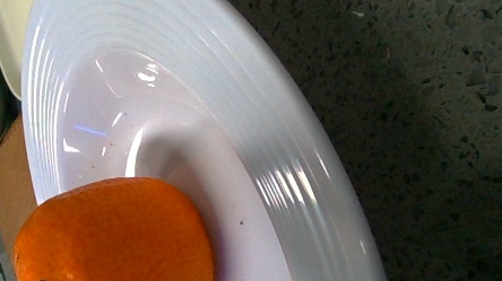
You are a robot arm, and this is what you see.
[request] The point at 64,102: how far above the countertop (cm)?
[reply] 2.6 cm
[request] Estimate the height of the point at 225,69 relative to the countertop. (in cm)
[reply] 3.6 cm
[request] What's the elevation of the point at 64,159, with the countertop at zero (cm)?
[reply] 2.4 cm
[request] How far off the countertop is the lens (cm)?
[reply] 9.9 cm
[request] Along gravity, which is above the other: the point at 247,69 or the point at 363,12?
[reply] The point at 247,69
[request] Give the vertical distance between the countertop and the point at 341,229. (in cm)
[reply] 3.8 cm
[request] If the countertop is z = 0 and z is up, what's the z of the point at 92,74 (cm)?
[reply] 2.3 cm
